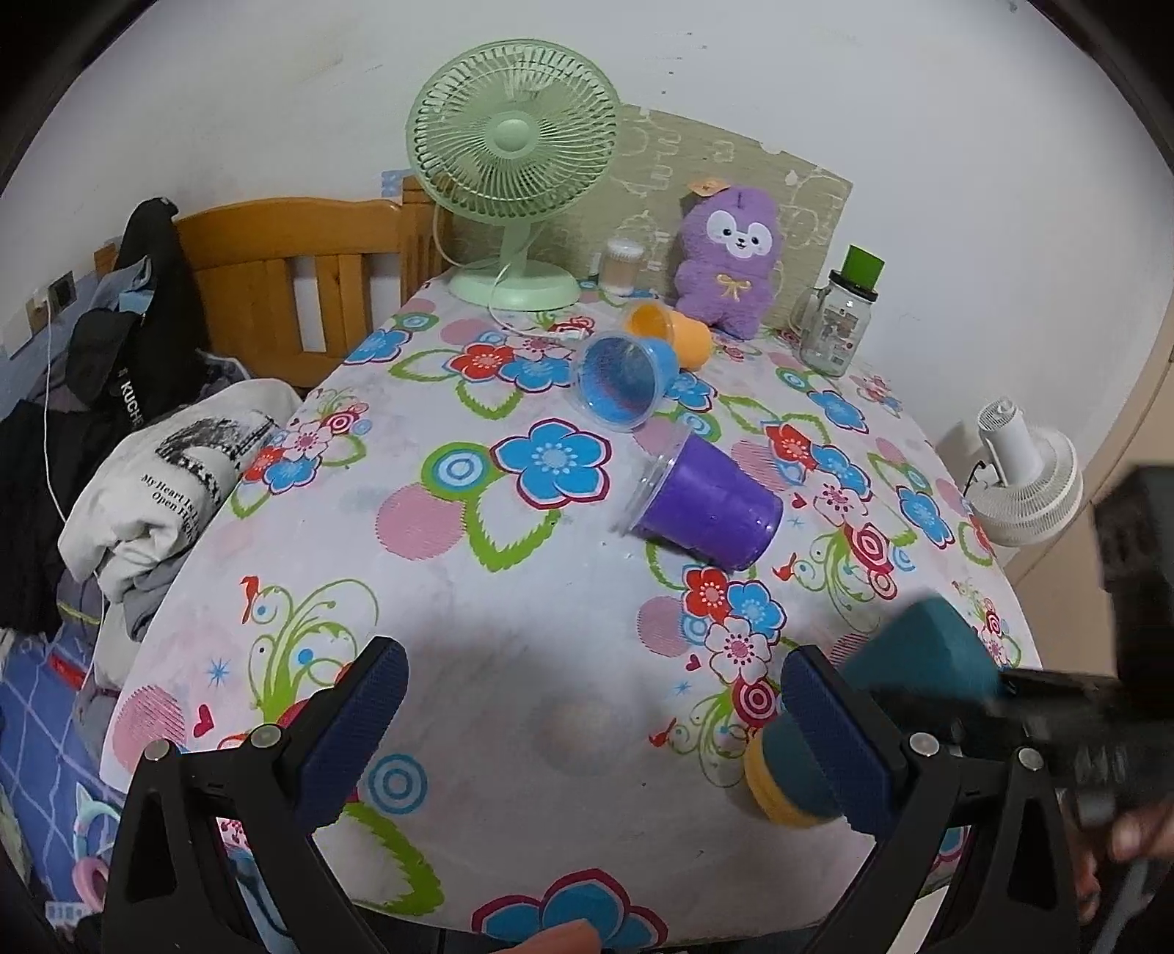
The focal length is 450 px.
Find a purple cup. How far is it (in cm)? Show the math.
Pixel: (705, 507)
Edge pixels: (691, 553), (731, 458)
Span in the image = √((731 - 691)² + (553 - 458)²) = 103 px
Actual span ≈ 6.0 cm
Depth = focal length × actual span / span in the image = 450 × 6.0 / 103 = 26.2 cm
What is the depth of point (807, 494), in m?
0.347
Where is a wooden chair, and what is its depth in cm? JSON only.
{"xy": [294, 257], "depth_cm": 56.0}
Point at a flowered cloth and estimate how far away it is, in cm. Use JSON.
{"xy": [441, 558], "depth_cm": 24.5}
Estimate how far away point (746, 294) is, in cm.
51.9
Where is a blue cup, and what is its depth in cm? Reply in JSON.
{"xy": [624, 371], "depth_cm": 35.8}
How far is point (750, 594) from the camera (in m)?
0.266
